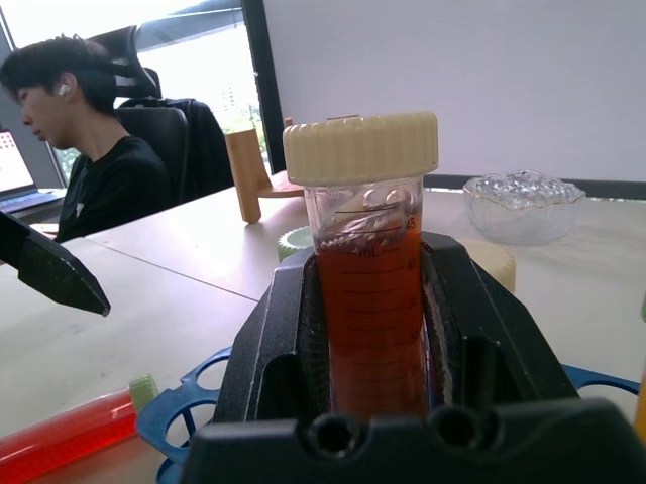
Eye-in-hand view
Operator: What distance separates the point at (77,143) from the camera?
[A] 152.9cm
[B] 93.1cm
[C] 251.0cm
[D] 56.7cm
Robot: B
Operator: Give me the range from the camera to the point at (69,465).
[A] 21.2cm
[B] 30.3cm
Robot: A
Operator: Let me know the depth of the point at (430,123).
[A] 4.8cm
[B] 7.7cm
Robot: B
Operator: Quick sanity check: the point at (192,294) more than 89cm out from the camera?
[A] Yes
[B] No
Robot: B
